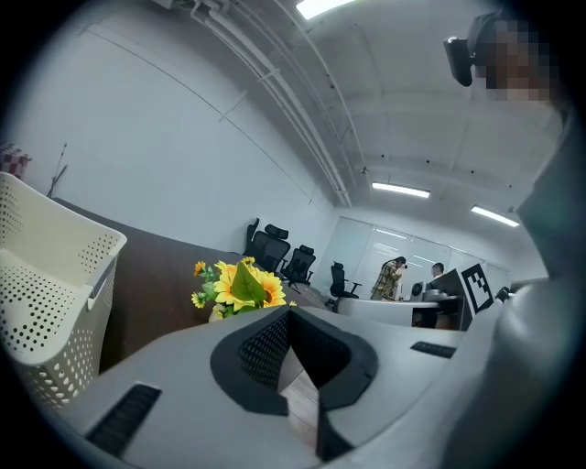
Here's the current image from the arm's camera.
<question>Compared to point 294,209, how much farther from the lens is point 380,219?</question>
<answer>Around 0.59 meters</answer>
<question>what is distance between point 335,158 and point 380,219</question>
<answer>Around 2.05 meters</answer>
<question>how far apart point 321,127 and point 189,133</question>
<answer>Around 2.51 meters</answer>
<question>distance from camera to point 240,190?</question>
<answer>Around 1.90 meters</answer>
<question>Can you measure point 294,209 to point 240,190?</question>
<answer>Around 1.26 meters</answer>
